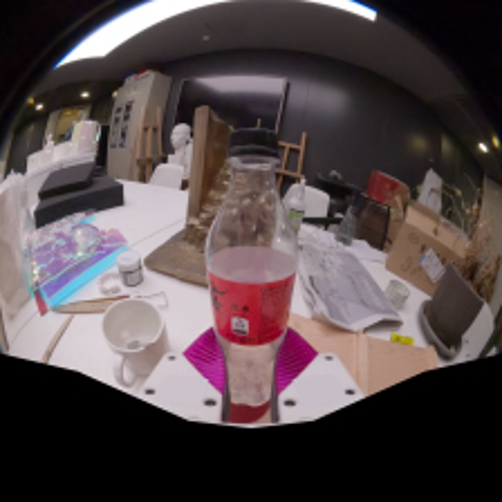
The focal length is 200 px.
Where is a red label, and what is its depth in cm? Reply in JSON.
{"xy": [245, 314], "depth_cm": 9.3}
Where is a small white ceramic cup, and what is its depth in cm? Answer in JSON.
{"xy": [135, 330], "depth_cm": 24.1}
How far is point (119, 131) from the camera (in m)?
2.08
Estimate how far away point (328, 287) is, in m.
0.48
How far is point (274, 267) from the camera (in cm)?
8.7
